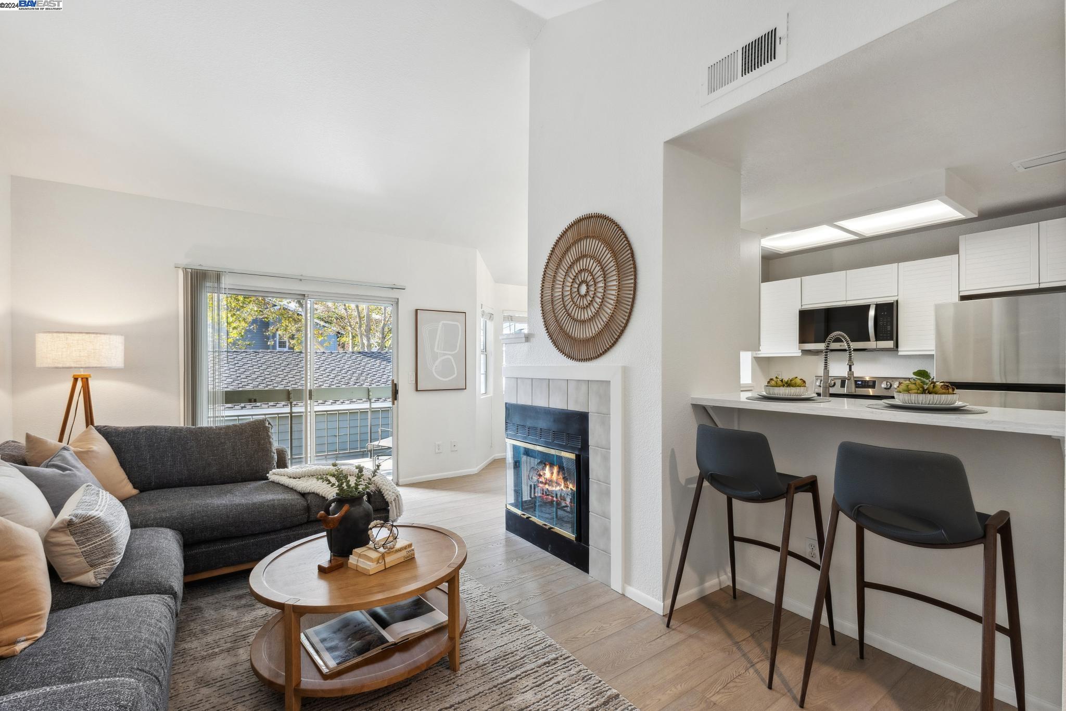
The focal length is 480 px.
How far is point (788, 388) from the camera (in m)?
2.189
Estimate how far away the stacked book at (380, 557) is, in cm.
189.0
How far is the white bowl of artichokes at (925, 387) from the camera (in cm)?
176.4
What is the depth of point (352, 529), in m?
1.938
